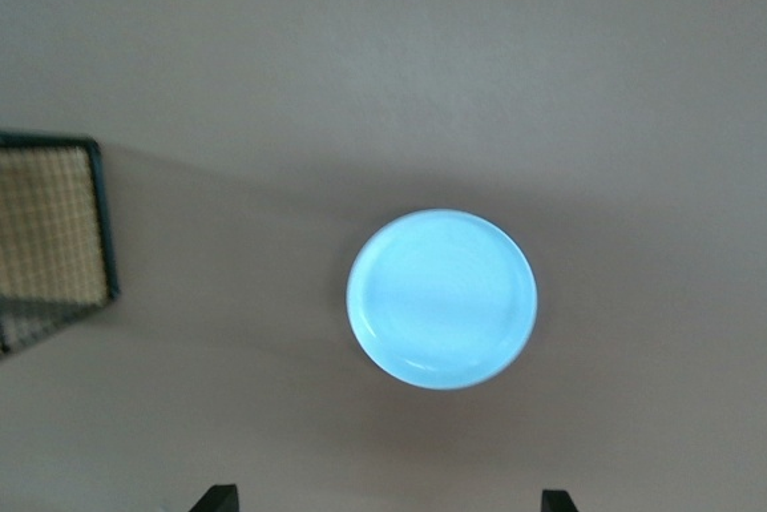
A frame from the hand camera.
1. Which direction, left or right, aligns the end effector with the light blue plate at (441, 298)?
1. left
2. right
2
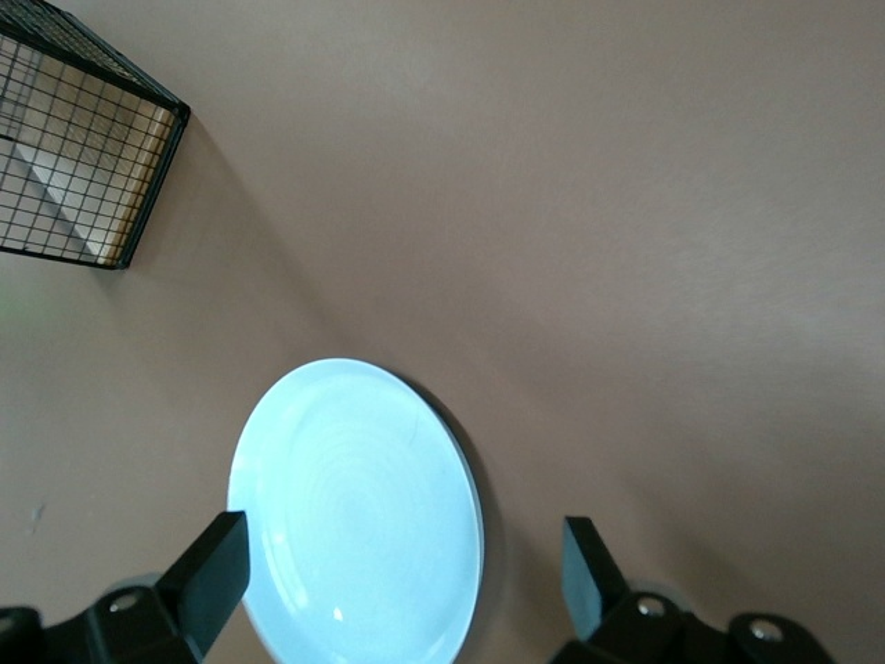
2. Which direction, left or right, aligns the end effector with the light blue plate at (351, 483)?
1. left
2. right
1
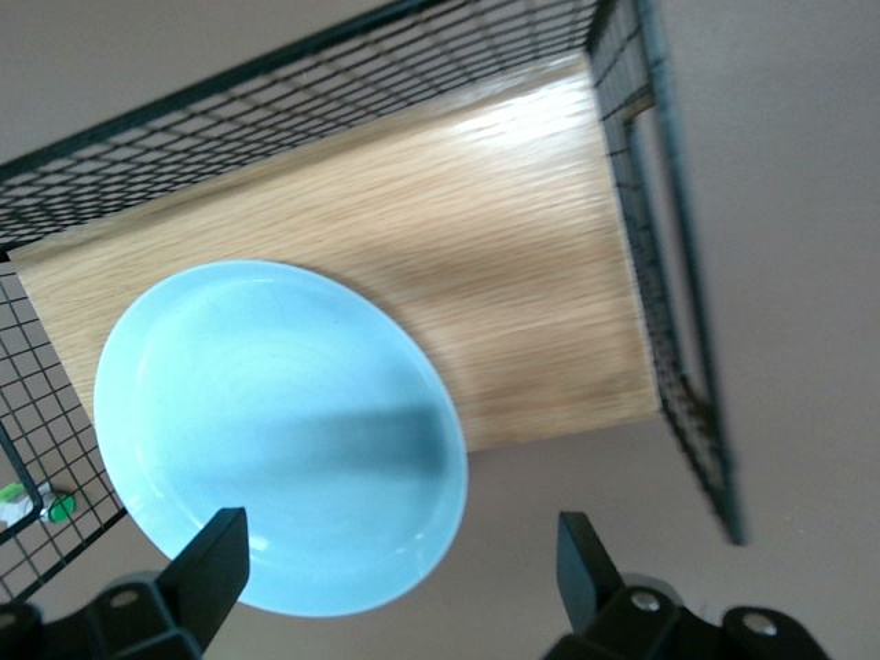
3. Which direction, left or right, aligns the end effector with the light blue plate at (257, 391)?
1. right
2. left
2
